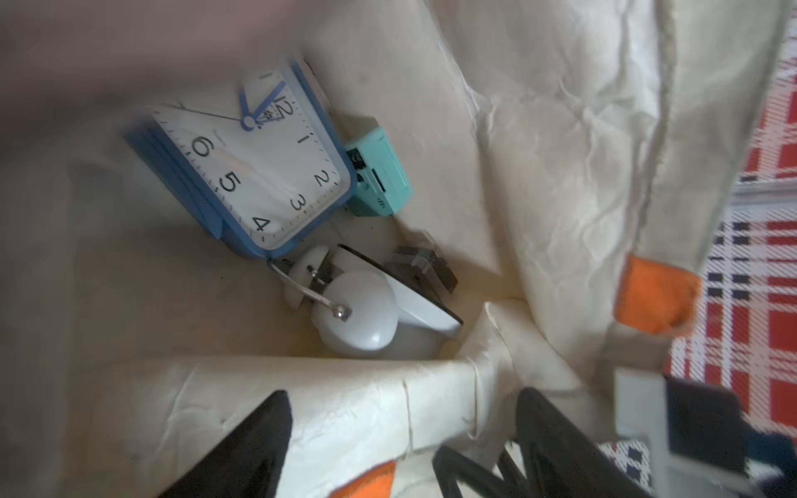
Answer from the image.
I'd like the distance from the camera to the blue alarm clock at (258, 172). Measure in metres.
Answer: 0.185
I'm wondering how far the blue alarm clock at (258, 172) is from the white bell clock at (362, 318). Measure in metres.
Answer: 0.115
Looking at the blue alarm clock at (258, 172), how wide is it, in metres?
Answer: 0.111
